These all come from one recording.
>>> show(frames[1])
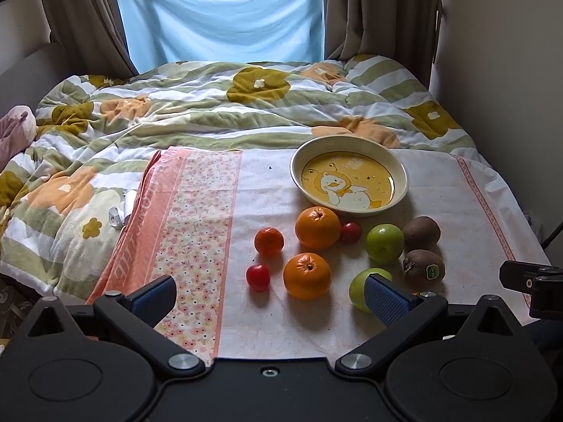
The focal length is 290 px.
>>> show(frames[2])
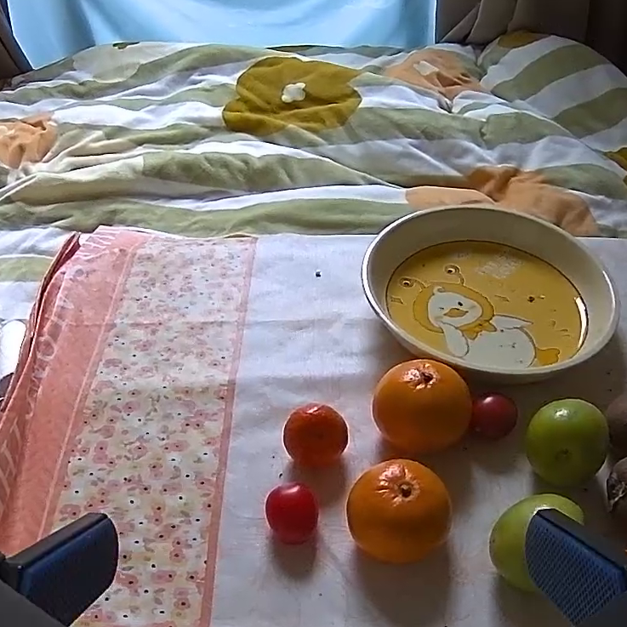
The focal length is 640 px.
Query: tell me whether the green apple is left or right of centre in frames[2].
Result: right
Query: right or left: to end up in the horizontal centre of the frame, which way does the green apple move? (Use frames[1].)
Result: left
